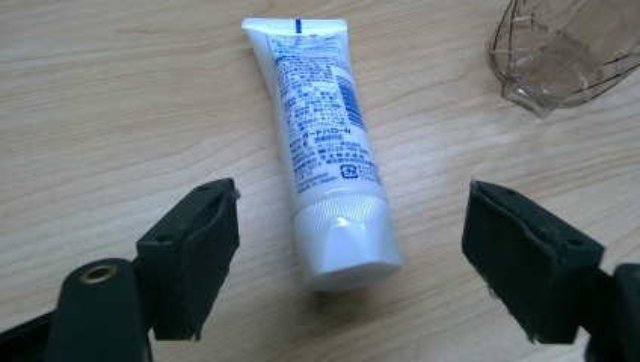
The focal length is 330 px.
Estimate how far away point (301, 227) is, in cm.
11.9
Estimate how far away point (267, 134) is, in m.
0.17
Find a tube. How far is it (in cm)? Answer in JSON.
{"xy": [325, 151], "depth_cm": 12.4}
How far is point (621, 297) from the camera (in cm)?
5.7
